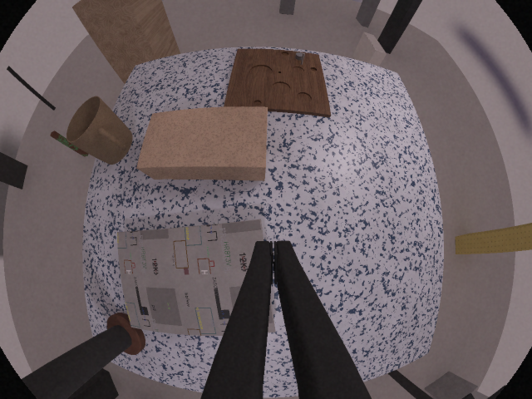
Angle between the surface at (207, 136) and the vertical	90°
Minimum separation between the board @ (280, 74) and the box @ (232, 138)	3.8cm
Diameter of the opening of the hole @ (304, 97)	3.0cm
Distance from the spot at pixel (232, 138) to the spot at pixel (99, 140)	24.4cm
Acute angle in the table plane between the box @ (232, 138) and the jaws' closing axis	2°
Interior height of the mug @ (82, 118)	11.7cm
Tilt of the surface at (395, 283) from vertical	90°
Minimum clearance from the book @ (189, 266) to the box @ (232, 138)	6.5cm
